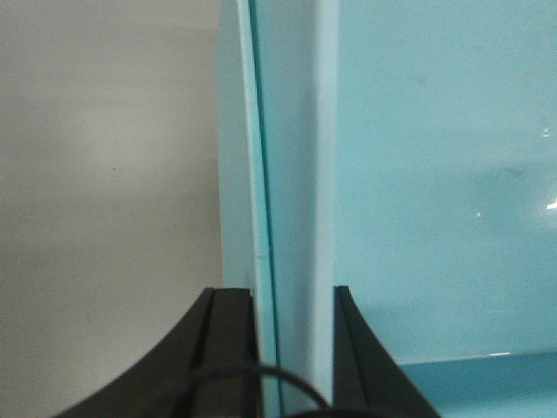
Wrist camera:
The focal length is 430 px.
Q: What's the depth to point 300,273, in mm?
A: about 81 mm
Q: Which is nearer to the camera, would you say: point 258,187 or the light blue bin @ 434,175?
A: point 258,187
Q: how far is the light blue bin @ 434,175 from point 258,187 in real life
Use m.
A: about 0.132 m
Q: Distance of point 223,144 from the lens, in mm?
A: about 212 mm
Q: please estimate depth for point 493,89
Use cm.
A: about 21.0 cm
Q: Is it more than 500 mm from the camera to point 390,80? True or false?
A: false
